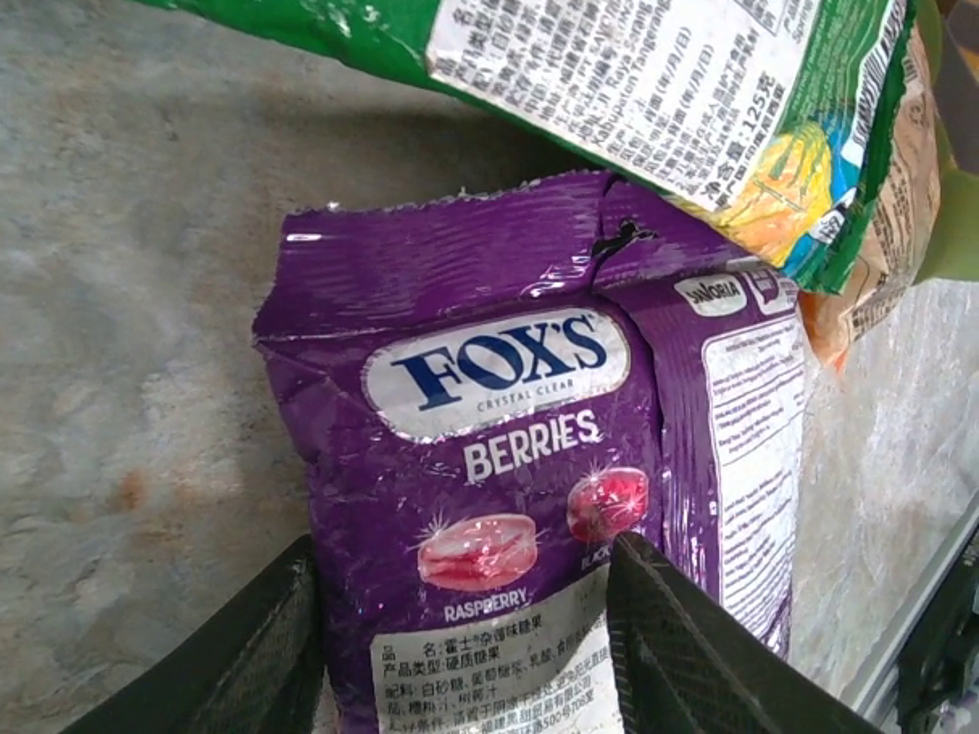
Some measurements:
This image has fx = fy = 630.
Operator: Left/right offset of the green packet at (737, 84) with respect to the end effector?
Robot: 0.038 meters to the right
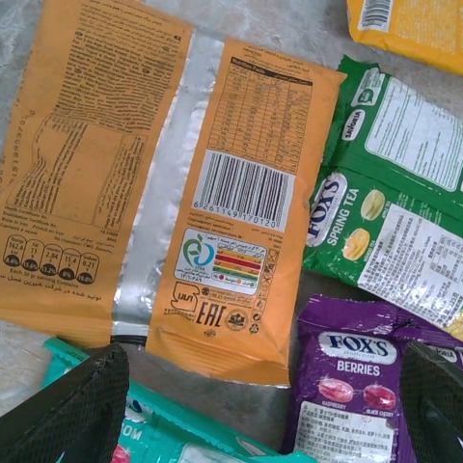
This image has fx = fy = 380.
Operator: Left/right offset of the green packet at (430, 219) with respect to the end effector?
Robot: 0.092 meters to the right
